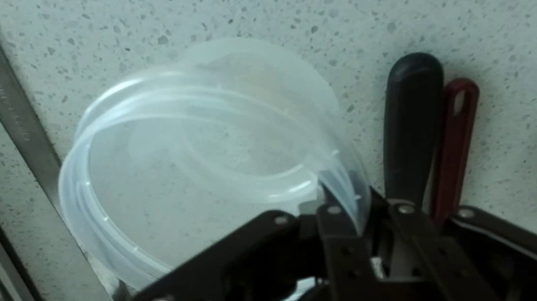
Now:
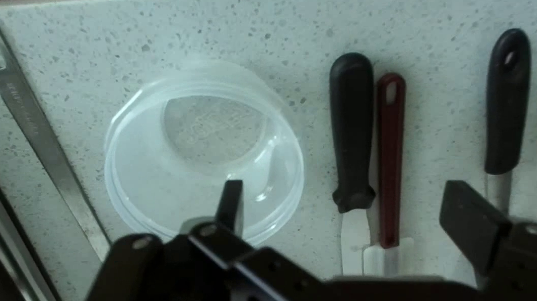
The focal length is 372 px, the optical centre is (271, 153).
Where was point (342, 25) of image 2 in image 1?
[407, 17]
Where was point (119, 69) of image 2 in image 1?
[130, 66]
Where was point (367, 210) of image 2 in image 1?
hidden
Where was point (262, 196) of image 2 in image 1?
hidden
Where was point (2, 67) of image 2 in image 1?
out of view
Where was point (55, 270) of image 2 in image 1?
[49, 294]
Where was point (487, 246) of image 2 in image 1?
on the gripper
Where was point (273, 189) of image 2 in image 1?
hidden
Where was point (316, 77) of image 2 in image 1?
[369, 81]
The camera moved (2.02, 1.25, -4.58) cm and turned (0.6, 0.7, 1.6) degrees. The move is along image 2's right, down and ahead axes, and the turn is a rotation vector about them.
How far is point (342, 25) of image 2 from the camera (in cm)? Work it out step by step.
Match in image 1: (407, 17)
Lens distortion: small
Corrected for the turn = (407, 17) rotated by (-0.6, -0.7, -1.6) degrees = (398, 18)
Shift in x = 398 - 342 = 56 px
Pixels from centre = 398 - 271 = 127 px
Depth = (focal length · move right - pixels from centre · move ahead) / shift = (372 · 2.02 - 127 · (-4.58)) / 56 = (751.44 - (-581.66)) / 56 = 1333.1 / 56 = 23.8 cm
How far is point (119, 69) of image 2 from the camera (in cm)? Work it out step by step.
Match in image 1: (130, 66)
Lens distortion: small
Corrected for the turn = (130, 66) rotated by (-0.6, -0.7, -1.6) degrees = (123, 74)
Shift in y = 74 - 69 = 5 px, too small to triangulate
Depth ≈ 24.1 cm
